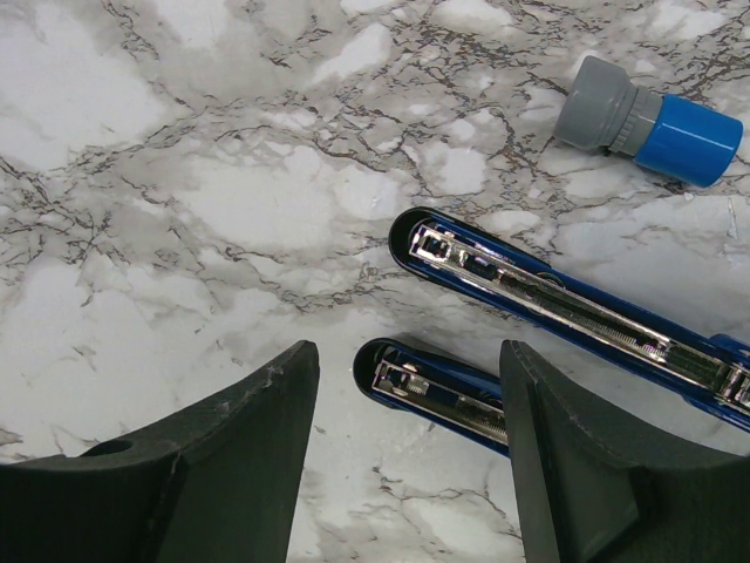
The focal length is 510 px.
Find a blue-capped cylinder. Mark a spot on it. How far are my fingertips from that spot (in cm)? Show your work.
Where the fingertips would meet: pixel (411, 351), depth ~ 14.9 cm
Blue-capped cylinder: pixel (681, 140), depth ~ 18.6 cm
Ahead = object depth - fingertip depth = 18.6 - 14.9 = 3.7 cm
Right of the fingertips ~ 9.8 cm
Down from the fingertips ~ -7.3 cm
Straight-line distance = sqrt(ahead**2 + right**2 + down**2) = sqrt(3.7**2 + 9.8**2 + (-7.3)**2) = 12.8 cm
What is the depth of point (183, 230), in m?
0.253
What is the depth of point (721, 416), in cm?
19.6
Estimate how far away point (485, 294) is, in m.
0.207
